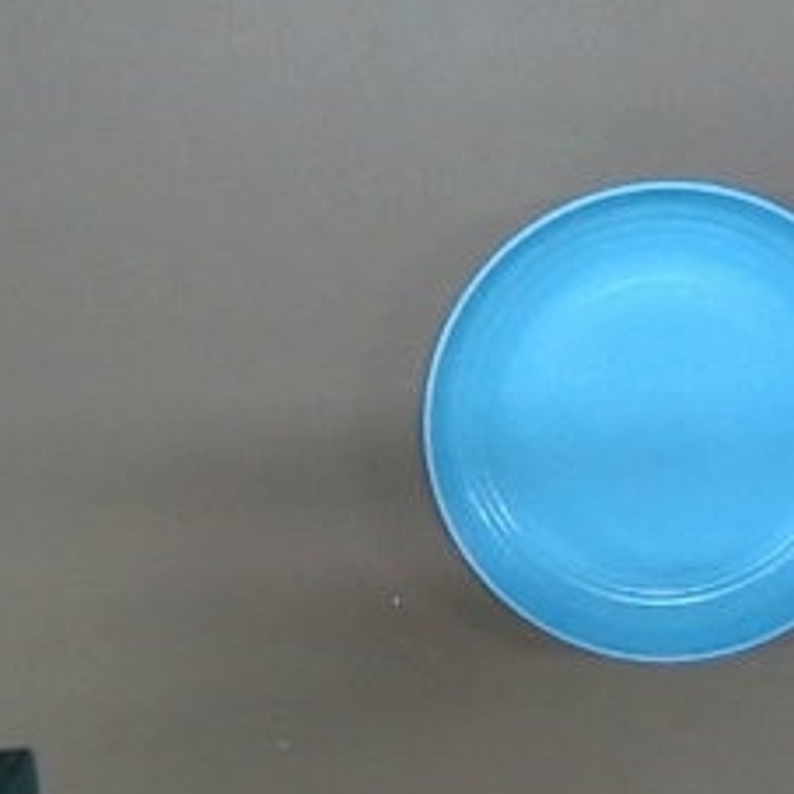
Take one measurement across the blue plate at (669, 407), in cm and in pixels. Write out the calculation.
True span ~ 19.6 cm
Edge pixels: (668, 183), (668, 659)
Span in pixels = 659 - 183 = 476 px
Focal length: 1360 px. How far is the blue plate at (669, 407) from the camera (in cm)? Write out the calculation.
Depth = focal length * true span / span in pixels = 1360 * 19.6 / 476 = 56.0 cm
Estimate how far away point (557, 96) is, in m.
0.559
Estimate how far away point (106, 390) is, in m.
0.569
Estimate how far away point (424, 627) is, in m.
0.580
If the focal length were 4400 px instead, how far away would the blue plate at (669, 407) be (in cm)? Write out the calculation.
Depth = focal length * true span / span in pixels = 4400 * 19.6 / 476 = 181.2 cm
